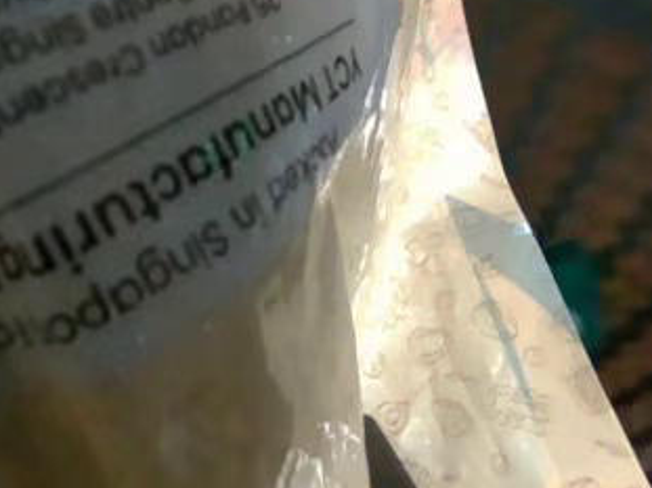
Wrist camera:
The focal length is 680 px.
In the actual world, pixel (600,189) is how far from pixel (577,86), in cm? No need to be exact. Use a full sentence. A straight line from pixel (600,189) to pixel (577,86) would be 5 cm long.
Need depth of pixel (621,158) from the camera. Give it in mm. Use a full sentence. The camera sees pixel (621,158) at a depth of 309 mm.
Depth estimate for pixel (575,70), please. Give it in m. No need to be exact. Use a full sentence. Along the camera's viewing axis, pixel (575,70) is 0.30 m out.
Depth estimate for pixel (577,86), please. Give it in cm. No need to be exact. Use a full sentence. The distance between the lens and pixel (577,86) is 30 cm.
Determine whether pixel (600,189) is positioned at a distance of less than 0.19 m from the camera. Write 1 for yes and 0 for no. 0
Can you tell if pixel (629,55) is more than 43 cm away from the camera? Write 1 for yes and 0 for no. 0
